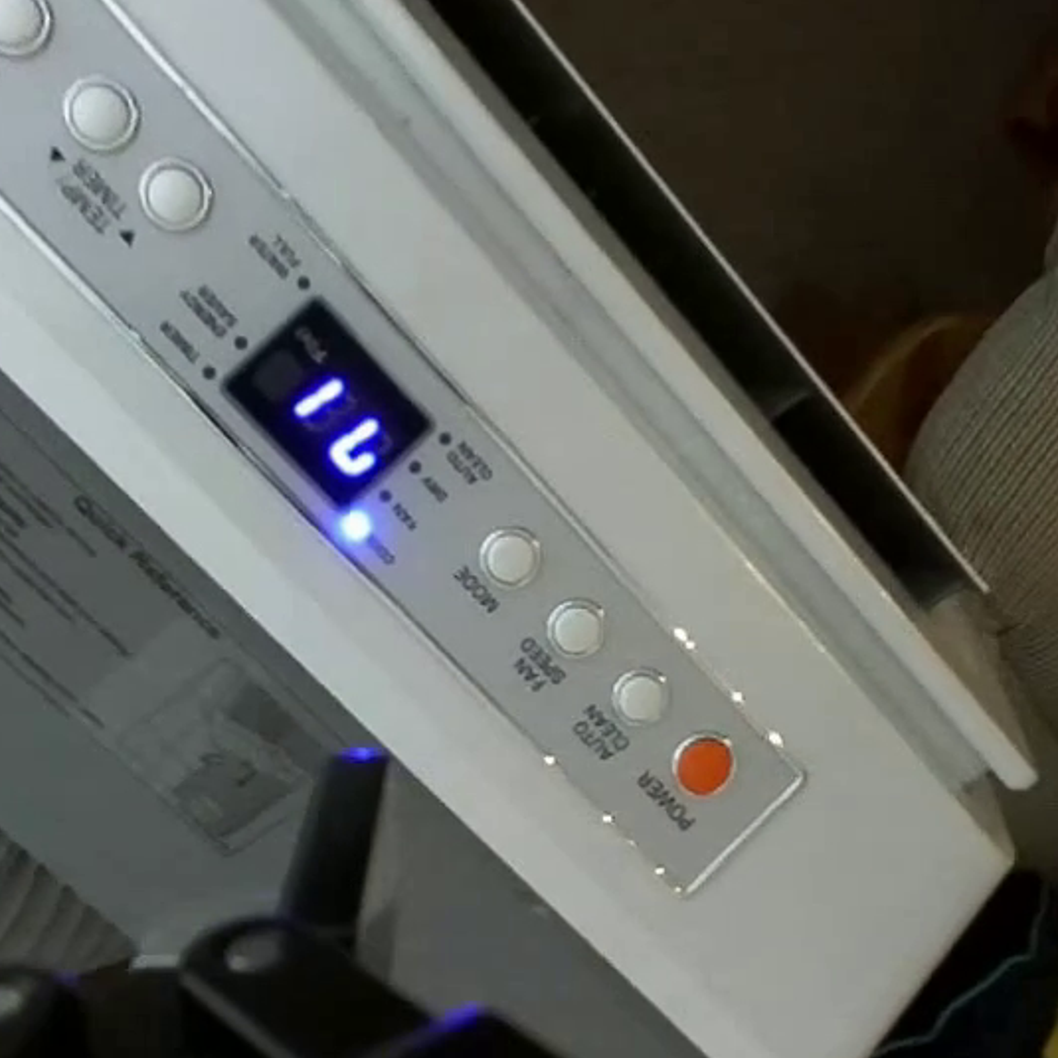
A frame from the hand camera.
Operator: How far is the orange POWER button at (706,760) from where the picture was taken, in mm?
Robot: Its depth is about 379 mm.
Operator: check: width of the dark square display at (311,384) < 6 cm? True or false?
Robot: true
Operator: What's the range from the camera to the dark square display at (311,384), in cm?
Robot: It's roughly 34.0 cm from the lens.
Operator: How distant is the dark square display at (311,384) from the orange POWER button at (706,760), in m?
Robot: Looks like 0.140 m.
